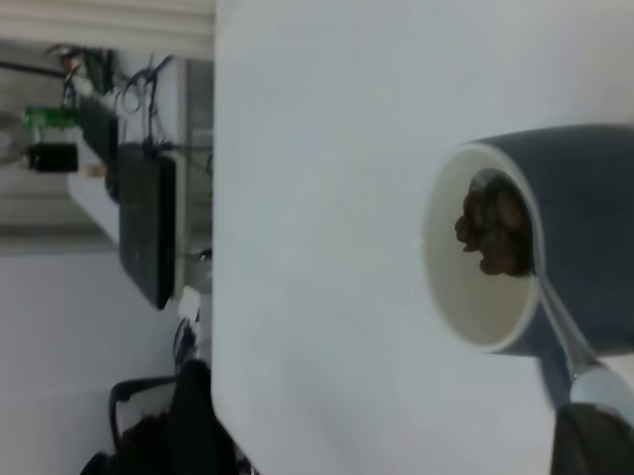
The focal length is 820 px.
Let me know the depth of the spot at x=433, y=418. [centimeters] 49.6 cm
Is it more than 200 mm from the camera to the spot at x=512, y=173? yes
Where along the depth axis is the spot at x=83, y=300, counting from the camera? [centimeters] 278.2 cm
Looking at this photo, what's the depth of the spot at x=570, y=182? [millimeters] 274 mm
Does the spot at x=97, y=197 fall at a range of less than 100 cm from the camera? no
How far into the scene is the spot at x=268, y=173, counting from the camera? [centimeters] 72.4 cm
